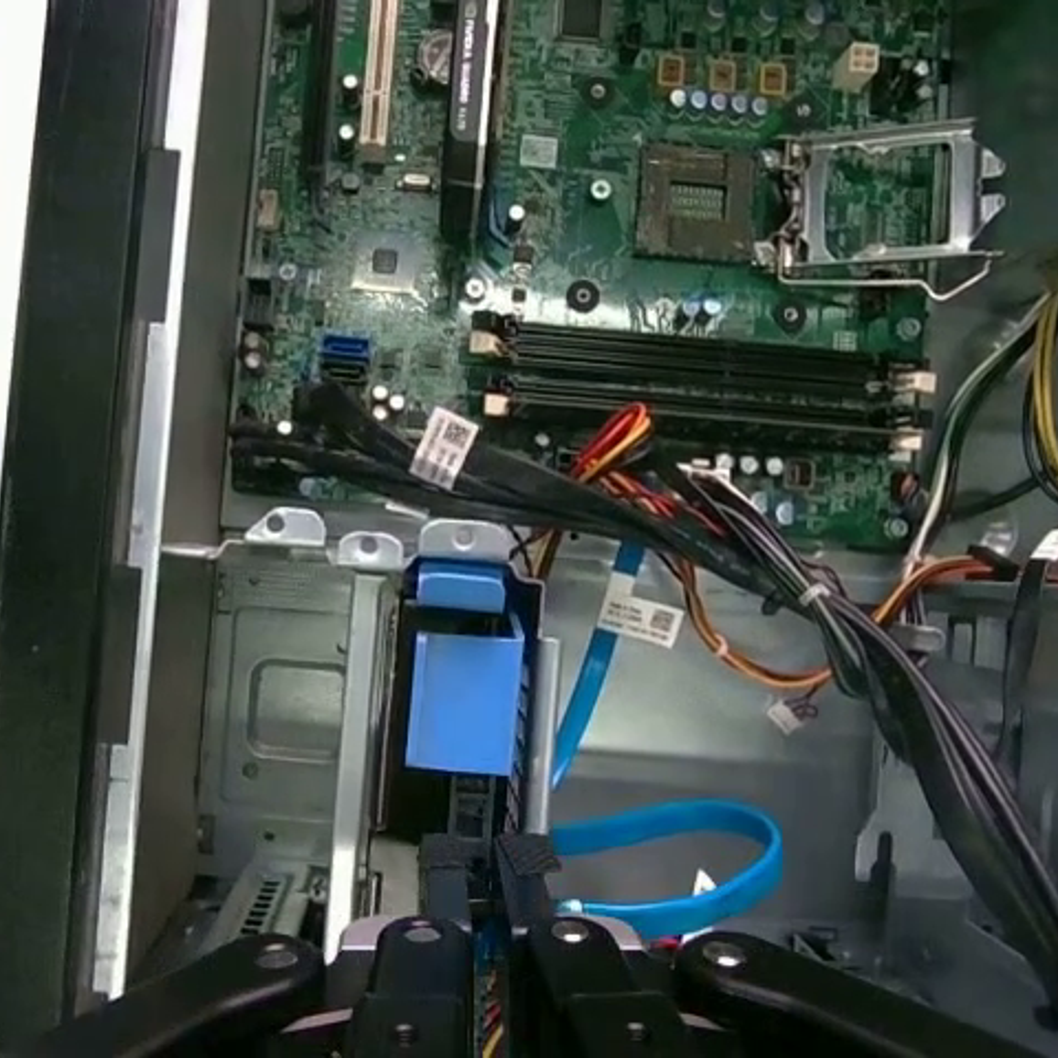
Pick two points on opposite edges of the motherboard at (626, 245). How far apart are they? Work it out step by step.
Real size ≈ 23.6 cm
Endpoints: (251, 208), (924, 276)
Size in pixels = √((924 - 251)² + (276 - 208)²) = 676 px
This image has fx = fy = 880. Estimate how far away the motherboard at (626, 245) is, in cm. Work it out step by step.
Distance from the camera = focal length · real size / size in pixels = 880 · 23.6 / 676 = 30.7 cm
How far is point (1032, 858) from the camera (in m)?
0.205
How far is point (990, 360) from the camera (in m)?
0.303
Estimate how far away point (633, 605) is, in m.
0.267
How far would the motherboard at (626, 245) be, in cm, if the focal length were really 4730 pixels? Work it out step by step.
Distance from the camera = focal length · real size / size in pixels = 4730 · 23.6 / 676 = 165.1 cm
